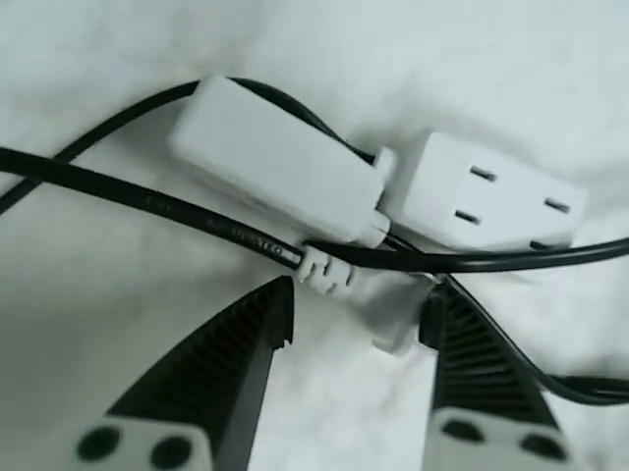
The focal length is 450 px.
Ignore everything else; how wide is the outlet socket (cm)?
Looks like 2.6 centimeters.
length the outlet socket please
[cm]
Best guess, 4.9 centimeters.
